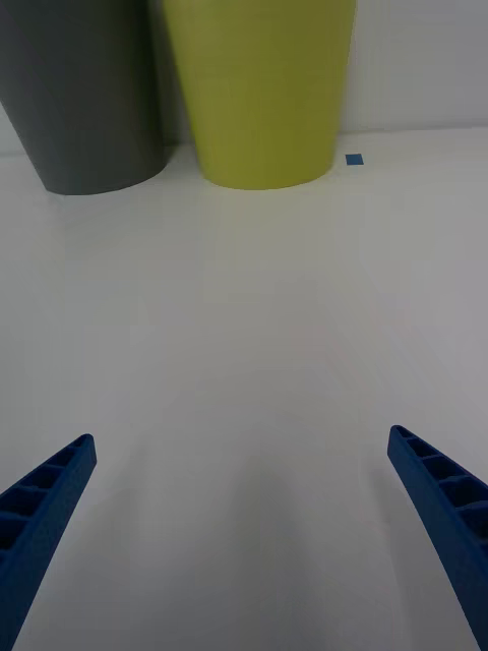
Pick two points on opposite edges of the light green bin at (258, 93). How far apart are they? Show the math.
Real size ≈ 16.3 cm
Edges: (182, 95), (343, 95)
Size in pixels = 343 - 182 = 161 px
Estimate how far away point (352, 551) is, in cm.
15.2
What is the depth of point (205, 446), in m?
0.193
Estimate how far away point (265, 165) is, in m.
0.406
